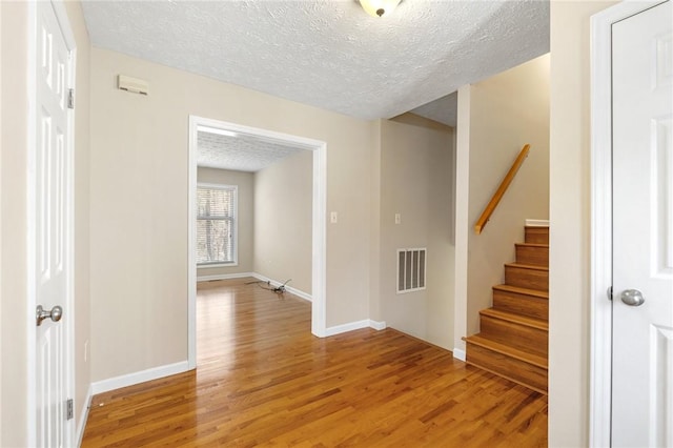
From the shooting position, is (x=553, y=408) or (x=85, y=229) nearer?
(x=553, y=408)

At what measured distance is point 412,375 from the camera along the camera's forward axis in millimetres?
2492

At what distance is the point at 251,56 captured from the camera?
227 cm

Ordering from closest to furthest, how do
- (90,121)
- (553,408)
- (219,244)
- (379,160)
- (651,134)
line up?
(651,134) < (553,408) < (90,121) < (379,160) < (219,244)

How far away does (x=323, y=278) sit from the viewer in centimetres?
335

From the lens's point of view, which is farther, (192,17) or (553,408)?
(192,17)

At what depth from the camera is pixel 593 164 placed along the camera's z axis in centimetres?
133

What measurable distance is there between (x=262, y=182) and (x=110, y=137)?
4.52 metres

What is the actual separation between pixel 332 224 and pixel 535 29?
2.33m

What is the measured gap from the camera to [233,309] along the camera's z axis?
438 cm

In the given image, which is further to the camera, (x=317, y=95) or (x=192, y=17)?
(x=317, y=95)

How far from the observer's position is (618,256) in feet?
4.22

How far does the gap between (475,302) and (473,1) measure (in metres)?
2.33

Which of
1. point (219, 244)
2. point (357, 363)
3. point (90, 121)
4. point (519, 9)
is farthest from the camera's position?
point (219, 244)

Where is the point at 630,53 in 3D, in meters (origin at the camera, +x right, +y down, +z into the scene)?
(1.20, -0.70, 1.25)

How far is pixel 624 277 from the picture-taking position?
1.27m

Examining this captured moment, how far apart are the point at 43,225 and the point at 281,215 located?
4842mm

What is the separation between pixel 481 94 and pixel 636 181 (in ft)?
6.30

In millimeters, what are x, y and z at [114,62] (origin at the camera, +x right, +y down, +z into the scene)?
(-1615, -1172, 2223)

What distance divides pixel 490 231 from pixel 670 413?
1959 mm

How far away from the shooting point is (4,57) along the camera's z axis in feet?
2.58

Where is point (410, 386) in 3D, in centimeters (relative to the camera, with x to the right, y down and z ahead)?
(56, 124, 233)

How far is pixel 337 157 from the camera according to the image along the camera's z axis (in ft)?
11.3
